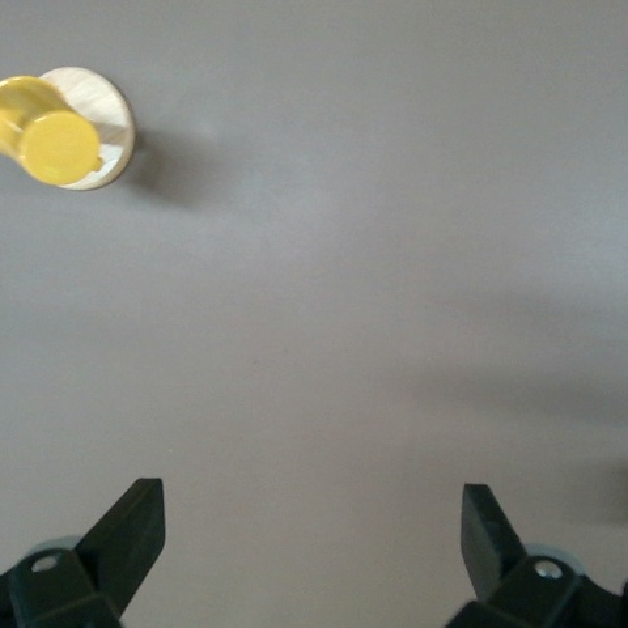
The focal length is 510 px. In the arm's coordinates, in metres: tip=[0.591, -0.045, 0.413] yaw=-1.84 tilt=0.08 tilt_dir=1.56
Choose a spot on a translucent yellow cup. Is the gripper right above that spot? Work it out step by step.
Translucent yellow cup: pixel (43, 128)
Going straight down, the gripper lands at: (364, 334)
Error right in the image ≈ -0.252 m
Error up in the image ≈ 0.194 m
Image right, in the arm's axes = (cos(yaw), sin(yaw)) = (cos(-1.84), sin(-1.84)) = (-0.266, -0.964)
Image up, in the arm's axes = (-sin(yaw), cos(yaw)) = (0.964, -0.266)
Move = error right × image right + error up × image up = -0.252 × (-0.266, -0.964) + 0.194 × (0.964, -0.266) = (0.254, 0.191) m
Target = tip + move = (0.591, -0.045) + (0.254, 0.191) = (0.845, 0.146) m
Length of the move = √(0.254² + 0.191²) = 0.318 m
Lined up (within 0.02 m)? 0.318 ≥ 0.02, so no
